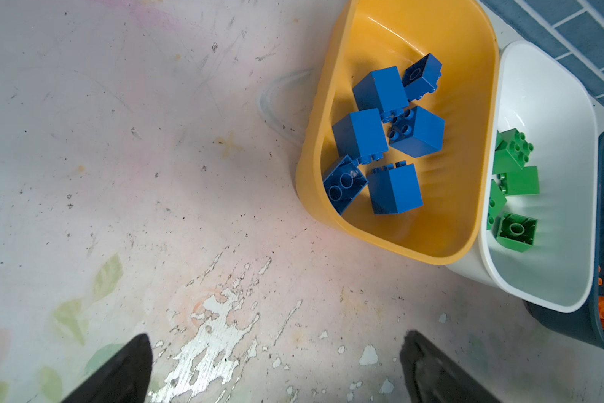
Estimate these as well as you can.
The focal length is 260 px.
For a person standing where the camera is and facing the same way, which hand, right or left, is nearer to the blue brick located at [418, 129]?
A) right
B) left
=> A
Would the yellow tub located at [410, 15] be cut away before the middle if you cropped the photo bit by bit from its right side?
A) no
B) yes
=> B
